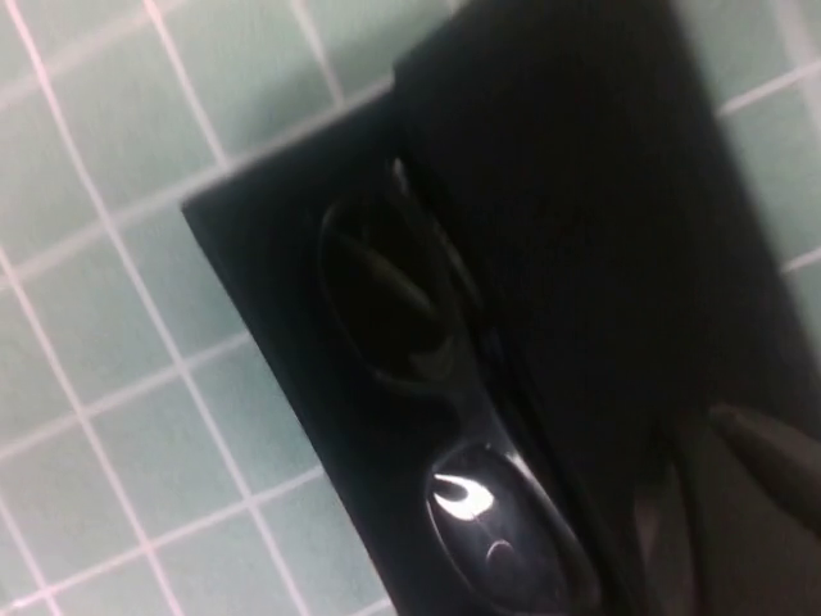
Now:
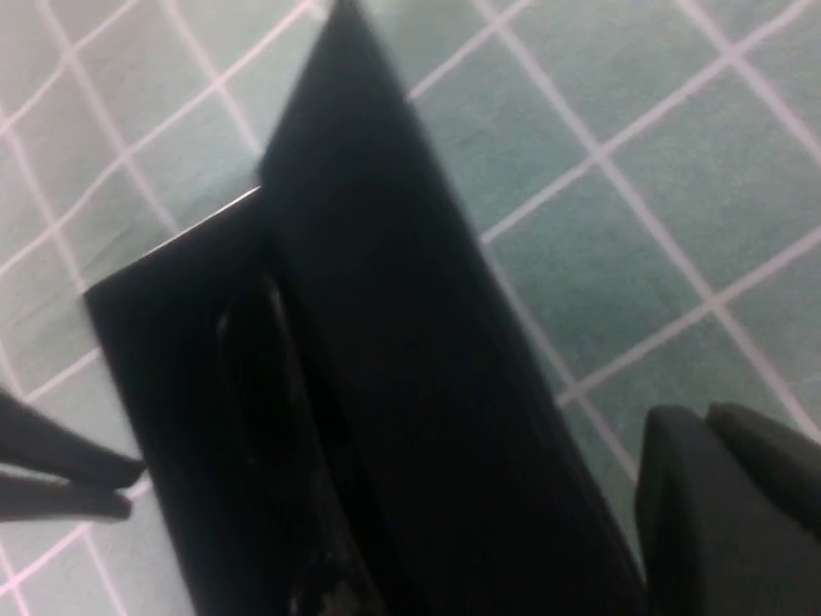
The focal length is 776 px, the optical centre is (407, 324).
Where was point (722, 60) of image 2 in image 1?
out of view
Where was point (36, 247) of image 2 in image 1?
[107, 43]
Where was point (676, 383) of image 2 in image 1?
[809, 297]
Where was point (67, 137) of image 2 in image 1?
out of view
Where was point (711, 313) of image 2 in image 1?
out of view
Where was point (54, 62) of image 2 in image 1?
out of view
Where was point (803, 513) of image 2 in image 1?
on the gripper
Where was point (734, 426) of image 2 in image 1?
on the gripper
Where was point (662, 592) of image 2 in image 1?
on the gripper
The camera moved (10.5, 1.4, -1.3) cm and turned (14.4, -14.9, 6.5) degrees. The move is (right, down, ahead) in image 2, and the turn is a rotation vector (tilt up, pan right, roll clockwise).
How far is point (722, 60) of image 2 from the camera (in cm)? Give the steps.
Match in image 1: out of view, so can't triangulate
Depth by eye ≈ 20.7 cm
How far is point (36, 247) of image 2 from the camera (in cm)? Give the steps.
Match in image 1: (107, 43)
Lens distortion: small
Corrected for the turn = (107, 43) rotated by (-14.4, 14.9, -6.5) degrees = (316, 281)
Disparity in x = 316 - 36 = 280 px
Pixels from centre = 316 - 407 = -91 px
Depth = (focal length · move right - pixels from centre · move ahead) / disparity = (776 · 10.5 - (-91) · (-1.3)) / 280 = (8148 - 118.3) / 280 = 8029.7 / 280 = 28.7 cm
